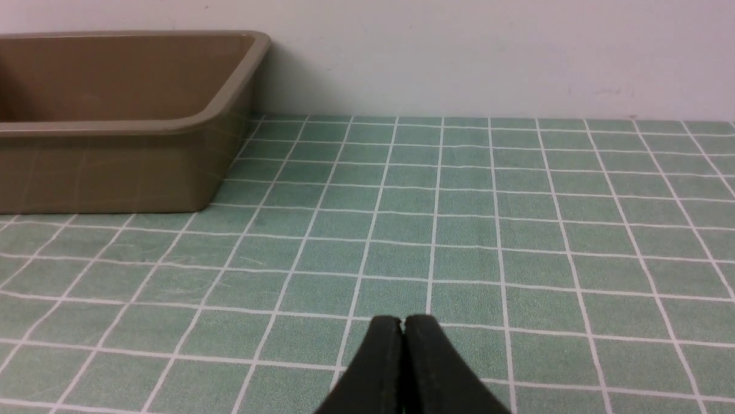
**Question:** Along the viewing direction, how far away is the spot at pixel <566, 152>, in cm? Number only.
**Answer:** 52.5

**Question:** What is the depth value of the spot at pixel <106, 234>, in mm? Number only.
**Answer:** 436

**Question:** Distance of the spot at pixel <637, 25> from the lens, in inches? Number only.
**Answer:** 20.6

